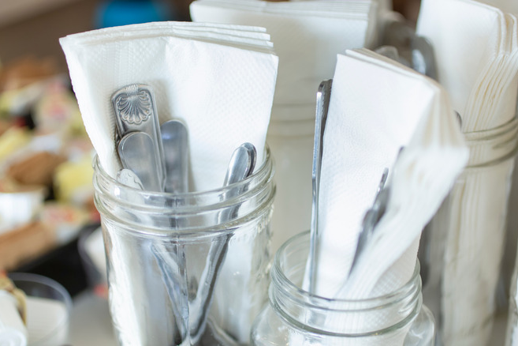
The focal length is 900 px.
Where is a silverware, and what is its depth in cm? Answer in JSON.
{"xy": [315, 177], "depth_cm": 44.1}
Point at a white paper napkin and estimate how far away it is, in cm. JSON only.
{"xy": [365, 149], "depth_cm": 41.9}
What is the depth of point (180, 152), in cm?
46.4
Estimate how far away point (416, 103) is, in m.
0.381
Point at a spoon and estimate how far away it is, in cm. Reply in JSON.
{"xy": [221, 244], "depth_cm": 45.6}
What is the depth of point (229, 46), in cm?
44.0
